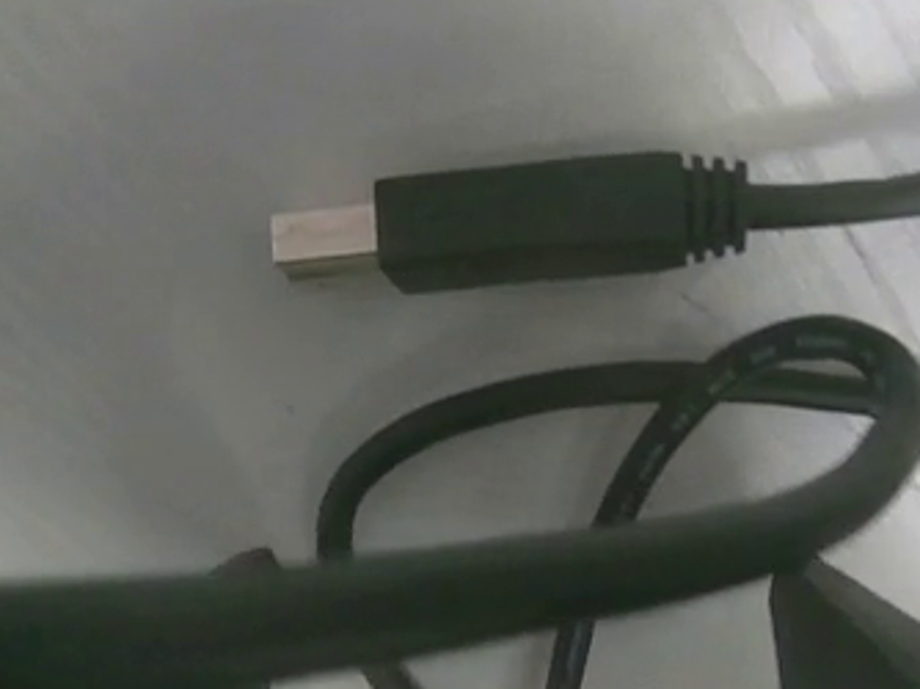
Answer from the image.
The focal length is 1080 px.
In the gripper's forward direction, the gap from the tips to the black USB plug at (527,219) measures 15mm.
